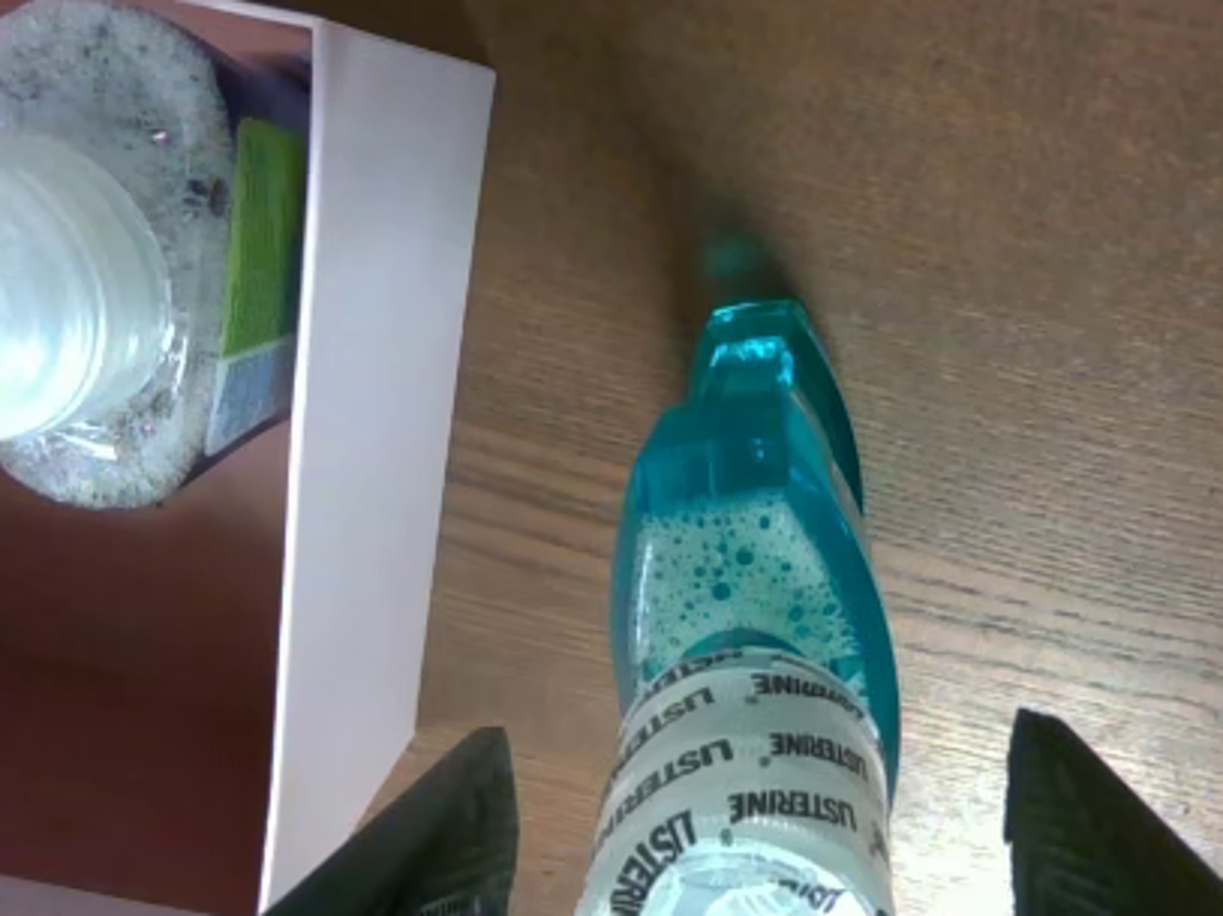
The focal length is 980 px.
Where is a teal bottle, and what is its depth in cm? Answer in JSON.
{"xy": [743, 563], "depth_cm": 12.4}
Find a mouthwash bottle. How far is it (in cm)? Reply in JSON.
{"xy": [788, 806], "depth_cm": 7.9}
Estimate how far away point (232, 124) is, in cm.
15.1
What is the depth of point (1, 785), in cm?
24.2
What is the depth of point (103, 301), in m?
0.13
